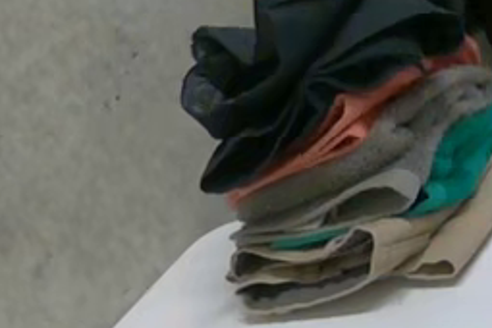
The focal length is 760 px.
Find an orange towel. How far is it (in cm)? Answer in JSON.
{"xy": [352, 116], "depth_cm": 54.2}
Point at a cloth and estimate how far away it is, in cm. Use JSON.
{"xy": [471, 143], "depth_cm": 59.0}
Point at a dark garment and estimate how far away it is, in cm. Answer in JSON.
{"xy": [328, 37], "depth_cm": 56.3}
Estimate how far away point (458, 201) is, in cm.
57.6
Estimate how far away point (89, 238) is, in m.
0.867
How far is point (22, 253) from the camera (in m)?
0.801
